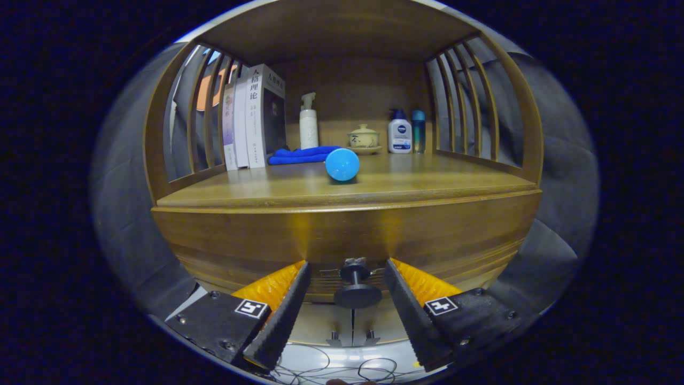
Can you tell how far the white pump bottle near (309, 123) is from the camera? No need to be exact.
Seen from the camera, the white pump bottle near (309, 123) lies at a depth of 15 inches.

Can you tell how far the folded blue cloth near (302, 155) is from the camera? No need to be exact.
Seen from the camera, the folded blue cloth near (302, 155) lies at a depth of 12 inches.

Can you tell how far the small lidded pot near (363, 138) is from the camera? No need to be exact.
Seen from the camera, the small lidded pot near (363, 138) lies at a depth of 14 inches.

Can you tell how far the countertop near (427, 184) is from the camera? No need to be exact.
Seen from the camera, the countertop near (427, 184) lies at a depth of 5 inches.

Can you tell how far the blue cylinder near (342, 164) is from the camera? No need to be exact.
Seen from the camera, the blue cylinder near (342, 164) lies at a depth of 6 inches.

Can you tell how far the lotion bottle near (399, 134) is from the camera? No need to be exact.
Seen from the camera, the lotion bottle near (399, 134) lies at a depth of 16 inches.

The small lidded pot near (363, 138) is how far from point (372, 221)? No need to be exact.
Straight-line distance, point (372, 221) to the small lidded pot near (363, 138): 12 inches.

What's the depth to point (293, 192)? No need to be exact.
From where the picture was taken, point (293, 192) is about 5 inches away.

